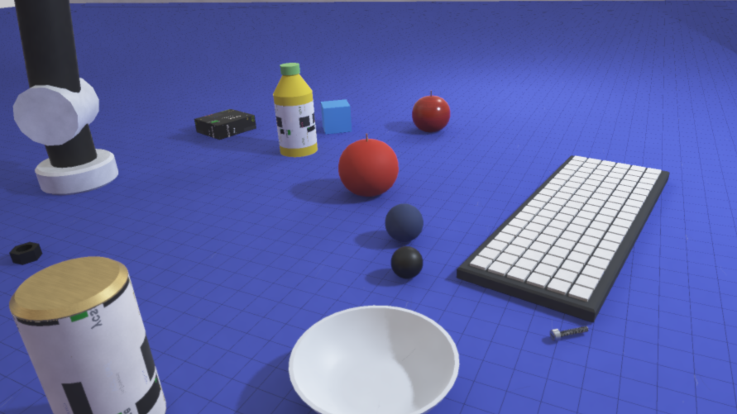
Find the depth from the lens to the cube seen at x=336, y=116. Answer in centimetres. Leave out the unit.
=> 94.6
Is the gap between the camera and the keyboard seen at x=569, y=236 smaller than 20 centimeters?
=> No
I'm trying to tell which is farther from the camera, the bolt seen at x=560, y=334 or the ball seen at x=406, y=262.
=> ball
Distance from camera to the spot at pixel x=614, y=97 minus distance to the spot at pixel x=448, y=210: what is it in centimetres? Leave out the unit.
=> 43.3
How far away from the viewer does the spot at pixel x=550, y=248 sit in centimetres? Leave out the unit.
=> 54.1
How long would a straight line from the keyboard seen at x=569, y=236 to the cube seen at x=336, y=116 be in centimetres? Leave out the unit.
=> 51.3
